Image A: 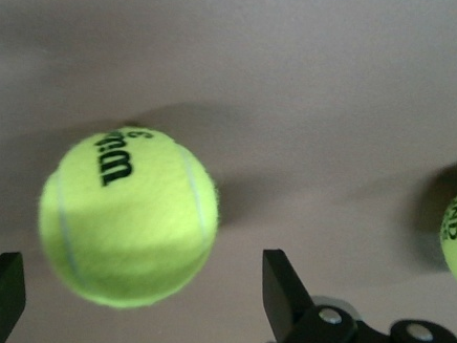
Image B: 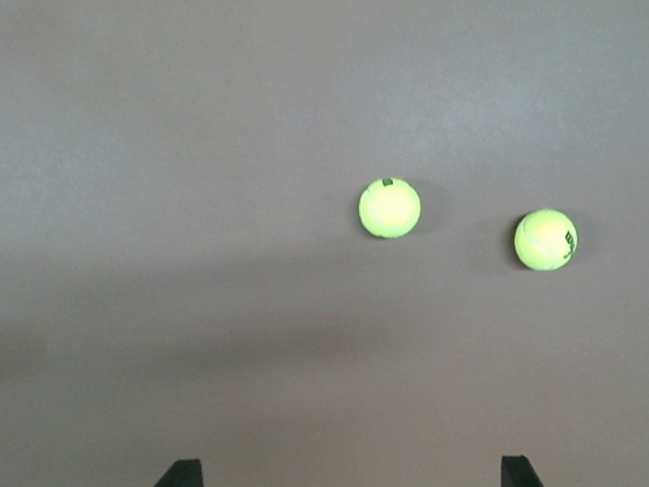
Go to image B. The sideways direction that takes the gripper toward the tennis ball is right.
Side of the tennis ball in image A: left.
